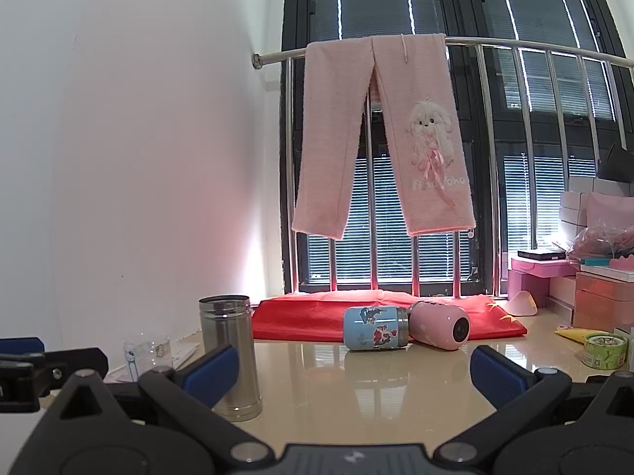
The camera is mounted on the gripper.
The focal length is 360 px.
If a robot sorting these two by position mixed up its rule and ordered them right-to-left instead of left-to-right, which comes first, the pink cup at pixel <440, 325> or the tall steel cup at pixel <225, 316>?
A) the pink cup
B) the tall steel cup
A)
If this image were rotated a full 360 degrees, on which side of the pink cup at pixel <440, 325> would the tall steel cup at pixel <225, 316> be, left or right?
A) left
B) right
A)
